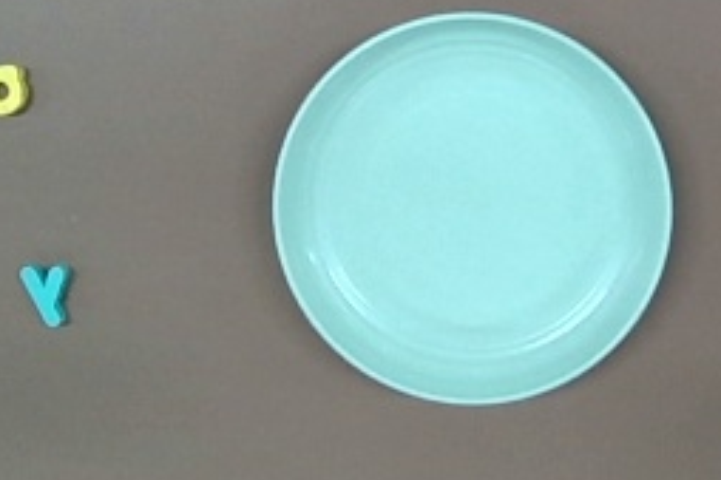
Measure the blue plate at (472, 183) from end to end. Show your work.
Real size ~ 19.9 cm
Edges: (273, 210), (671, 210)
Size in the image = 671 - 273 = 398 px
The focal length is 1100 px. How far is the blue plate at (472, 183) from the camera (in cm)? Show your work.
Distance from the camera = focal length * real size / size in the image = 1100 * 19.9 / 398 = 55.0 cm
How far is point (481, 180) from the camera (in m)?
0.567
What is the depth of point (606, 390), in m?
0.586
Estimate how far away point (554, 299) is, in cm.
57.4
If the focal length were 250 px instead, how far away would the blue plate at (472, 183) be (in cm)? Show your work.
Distance from the camera = focal length * real size / size in the image = 250 * 19.9 / 398 = 12.5 cm
